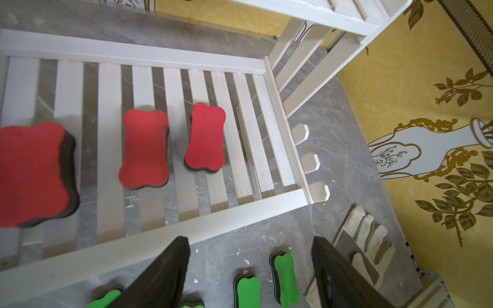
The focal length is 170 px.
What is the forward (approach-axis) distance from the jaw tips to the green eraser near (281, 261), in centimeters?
roughly 12.3 cm

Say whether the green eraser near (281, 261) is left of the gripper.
no

